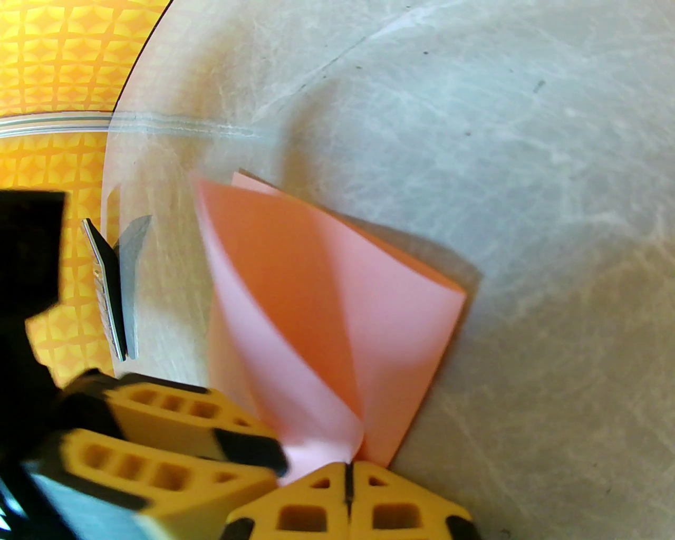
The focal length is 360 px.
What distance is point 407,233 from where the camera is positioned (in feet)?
0.245

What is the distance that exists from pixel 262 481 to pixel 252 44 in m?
0.154

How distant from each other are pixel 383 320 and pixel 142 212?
24.9 centimetres

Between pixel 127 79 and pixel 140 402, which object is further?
pixel 127 79

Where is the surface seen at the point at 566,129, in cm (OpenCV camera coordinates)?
(3.9, -2.8, 4.7)

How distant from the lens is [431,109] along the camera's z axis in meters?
0.066

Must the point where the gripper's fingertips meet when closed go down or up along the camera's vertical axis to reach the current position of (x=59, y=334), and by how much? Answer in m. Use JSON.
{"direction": "down", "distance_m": 0.035}

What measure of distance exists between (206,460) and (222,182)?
4.12 inches

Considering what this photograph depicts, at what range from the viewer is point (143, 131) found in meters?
0.248

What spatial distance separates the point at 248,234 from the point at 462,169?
0.064m

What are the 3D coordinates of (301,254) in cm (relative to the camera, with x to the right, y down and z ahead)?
(-1.1, -1.0, 9.3)

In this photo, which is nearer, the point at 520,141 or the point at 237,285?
the point at 520,141

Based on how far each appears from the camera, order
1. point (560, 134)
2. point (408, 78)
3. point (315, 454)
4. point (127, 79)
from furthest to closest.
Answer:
1. point (127, 79)
2. point (315, 454)
3. point (408, 78)
4. point (560, 134)

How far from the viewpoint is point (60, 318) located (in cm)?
50.2

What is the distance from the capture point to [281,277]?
0.315 ft

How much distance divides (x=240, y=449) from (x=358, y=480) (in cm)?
4.2

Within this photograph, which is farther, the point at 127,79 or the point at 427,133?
the point at 127,79

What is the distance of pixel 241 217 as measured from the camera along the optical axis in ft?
0.335

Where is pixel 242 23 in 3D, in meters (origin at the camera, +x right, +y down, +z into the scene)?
(-0.047, -0.123, 0.120)

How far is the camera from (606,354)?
0.046m

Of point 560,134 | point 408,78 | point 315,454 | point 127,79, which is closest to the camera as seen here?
point 560,134

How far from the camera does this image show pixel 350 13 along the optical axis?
7.7 cm

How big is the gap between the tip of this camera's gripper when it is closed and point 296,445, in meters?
0.024

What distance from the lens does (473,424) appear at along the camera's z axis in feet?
0.218

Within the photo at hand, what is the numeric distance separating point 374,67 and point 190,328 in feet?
0.504

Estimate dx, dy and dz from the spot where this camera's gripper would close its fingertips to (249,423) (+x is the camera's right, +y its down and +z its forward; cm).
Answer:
(-3.2, -0.7, 1.3)

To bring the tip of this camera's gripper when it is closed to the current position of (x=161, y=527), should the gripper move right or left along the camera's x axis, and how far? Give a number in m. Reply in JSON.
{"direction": "left", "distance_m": 0.039}
